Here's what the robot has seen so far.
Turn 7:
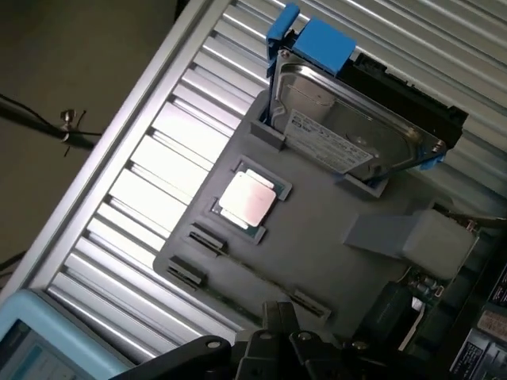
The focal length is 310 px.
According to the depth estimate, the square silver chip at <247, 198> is 11.2 inches from the camera.
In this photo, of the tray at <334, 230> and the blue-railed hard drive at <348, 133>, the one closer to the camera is the blue-railed hard drive.
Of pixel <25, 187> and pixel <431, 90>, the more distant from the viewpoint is pixel <25, 187>.
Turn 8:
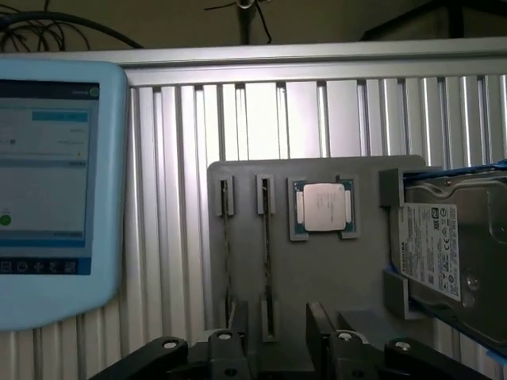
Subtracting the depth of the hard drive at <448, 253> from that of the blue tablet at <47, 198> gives 2.3 inches.
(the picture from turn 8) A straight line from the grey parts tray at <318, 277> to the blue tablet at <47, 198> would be 9.8 inches long.
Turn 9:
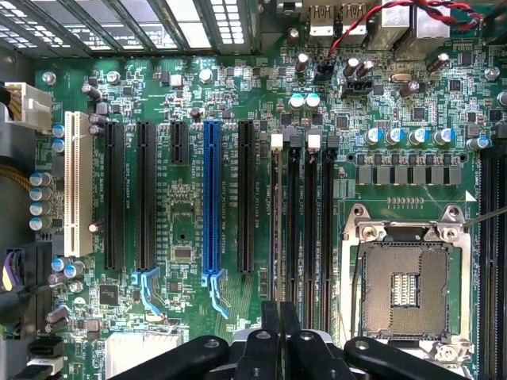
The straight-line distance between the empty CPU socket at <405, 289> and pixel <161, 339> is 6.0 inches.
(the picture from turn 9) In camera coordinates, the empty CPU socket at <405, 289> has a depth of 7.3 inches.
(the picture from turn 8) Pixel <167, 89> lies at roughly 11.9 inches from the camera.
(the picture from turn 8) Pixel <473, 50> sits 12.1 inches from the camera.
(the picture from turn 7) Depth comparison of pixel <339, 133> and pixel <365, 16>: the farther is pixel <365, 16>.
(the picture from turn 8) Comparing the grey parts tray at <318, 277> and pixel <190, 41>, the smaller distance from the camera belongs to the grey parts tray at <318, 277>.
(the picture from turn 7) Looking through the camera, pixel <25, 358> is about 10.4 inches away.
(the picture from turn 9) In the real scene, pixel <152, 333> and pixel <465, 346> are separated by 7.5 inches, point to point.
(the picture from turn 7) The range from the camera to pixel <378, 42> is 12.8 inches.
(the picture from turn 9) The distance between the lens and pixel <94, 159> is 7.7 inches.
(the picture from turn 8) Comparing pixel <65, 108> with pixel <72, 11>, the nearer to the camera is pixel <65, 108>.
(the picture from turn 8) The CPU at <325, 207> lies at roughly 11.0 inches from the camera.
